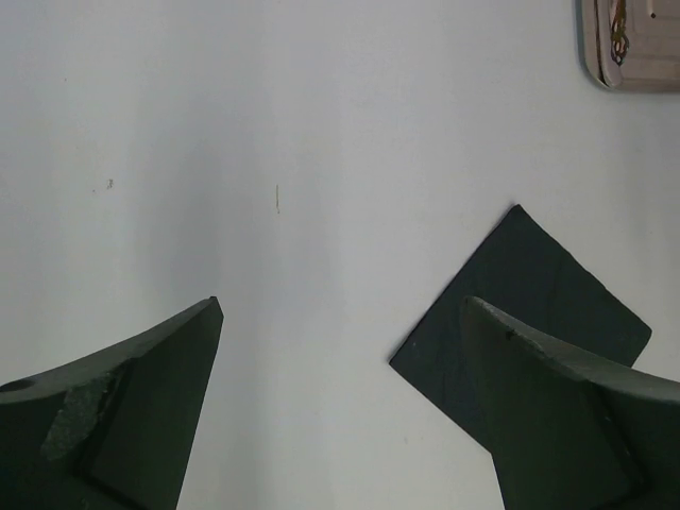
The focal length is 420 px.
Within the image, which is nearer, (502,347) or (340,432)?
(502,347)

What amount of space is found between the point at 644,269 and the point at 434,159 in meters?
0.248

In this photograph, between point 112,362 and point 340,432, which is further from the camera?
point 340,432

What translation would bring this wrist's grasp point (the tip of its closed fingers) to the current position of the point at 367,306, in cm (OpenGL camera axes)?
(2.3, -2.6, -22.4)

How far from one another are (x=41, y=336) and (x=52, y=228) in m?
0.086

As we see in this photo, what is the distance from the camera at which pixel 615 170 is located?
0.422 meters

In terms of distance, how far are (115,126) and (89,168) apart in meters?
0.040

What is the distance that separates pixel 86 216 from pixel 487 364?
13.34 inches

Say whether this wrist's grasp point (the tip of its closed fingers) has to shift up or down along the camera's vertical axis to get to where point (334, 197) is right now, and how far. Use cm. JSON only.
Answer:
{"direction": "up", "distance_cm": 7.3}

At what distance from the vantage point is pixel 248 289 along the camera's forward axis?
0.357 metres

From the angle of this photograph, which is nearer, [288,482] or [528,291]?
[288,482]

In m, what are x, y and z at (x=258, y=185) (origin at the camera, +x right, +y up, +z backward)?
(-0.074, 0.064, -0.363)

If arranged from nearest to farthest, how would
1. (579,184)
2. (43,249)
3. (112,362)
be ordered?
(112,362)
(43,249)
(579,184)

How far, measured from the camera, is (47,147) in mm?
335

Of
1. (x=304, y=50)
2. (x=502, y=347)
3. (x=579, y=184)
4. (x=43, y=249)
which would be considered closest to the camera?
(x=502, y=347)

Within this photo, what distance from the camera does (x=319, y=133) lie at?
1.227 feet

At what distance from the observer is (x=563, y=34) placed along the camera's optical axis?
1.382ft

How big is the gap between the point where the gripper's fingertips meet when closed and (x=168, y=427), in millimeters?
66

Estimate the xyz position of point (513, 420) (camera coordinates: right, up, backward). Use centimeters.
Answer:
(4.3, -4.1, -10.5)

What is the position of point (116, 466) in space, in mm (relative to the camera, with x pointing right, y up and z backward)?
(-46, -42, -83)

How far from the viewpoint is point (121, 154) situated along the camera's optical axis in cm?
34.5

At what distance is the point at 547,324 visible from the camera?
1.309ft

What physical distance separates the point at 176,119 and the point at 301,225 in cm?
13.9

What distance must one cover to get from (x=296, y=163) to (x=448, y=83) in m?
0.168

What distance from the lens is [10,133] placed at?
331 mm

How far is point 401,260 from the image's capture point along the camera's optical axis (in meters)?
0.381

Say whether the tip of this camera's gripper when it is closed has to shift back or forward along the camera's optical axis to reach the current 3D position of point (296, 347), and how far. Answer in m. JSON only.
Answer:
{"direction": "forward", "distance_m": 0.212}
